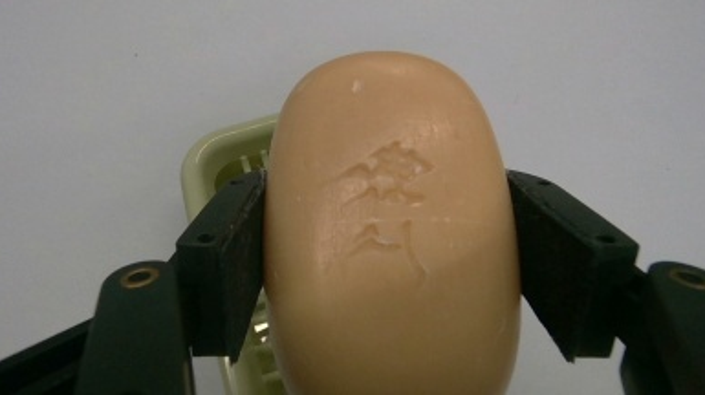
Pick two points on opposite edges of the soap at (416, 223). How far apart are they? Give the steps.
Physical size ~ 5.1 cm
Edges: (264, 223), (513, 223)
Size in pixels = 513 - 264 = 249 px
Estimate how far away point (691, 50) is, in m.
0.24
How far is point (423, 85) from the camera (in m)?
0.09
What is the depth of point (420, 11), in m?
0.24
